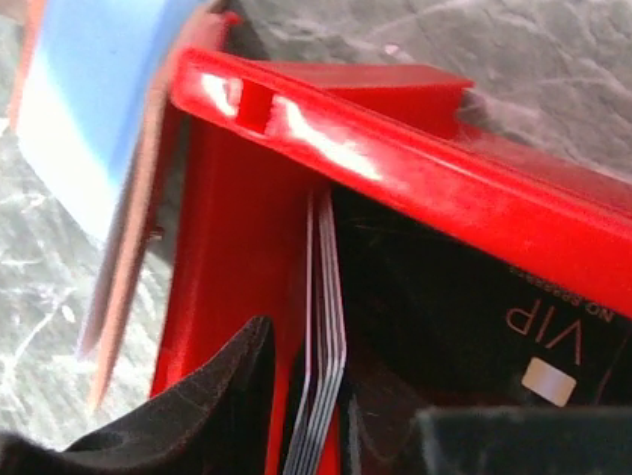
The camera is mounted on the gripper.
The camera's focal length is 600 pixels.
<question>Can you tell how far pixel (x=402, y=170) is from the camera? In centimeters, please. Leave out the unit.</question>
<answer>7.5</answer>
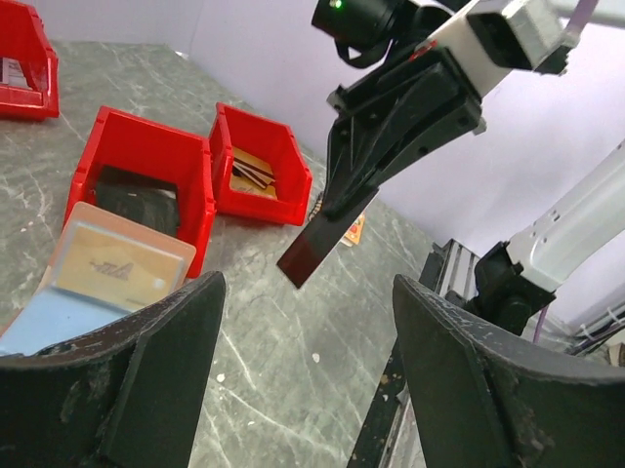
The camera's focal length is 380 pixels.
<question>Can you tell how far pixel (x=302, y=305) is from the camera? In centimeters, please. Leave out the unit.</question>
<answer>44.6</answer>
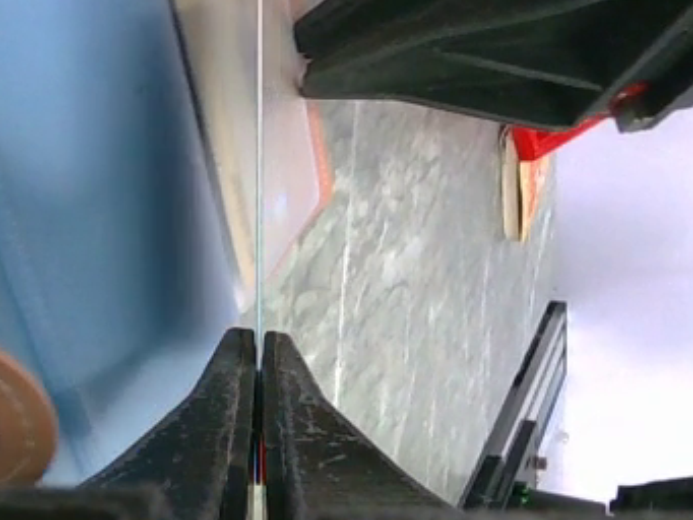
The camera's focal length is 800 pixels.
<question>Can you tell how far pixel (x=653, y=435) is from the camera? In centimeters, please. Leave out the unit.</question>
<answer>82.0</answer>
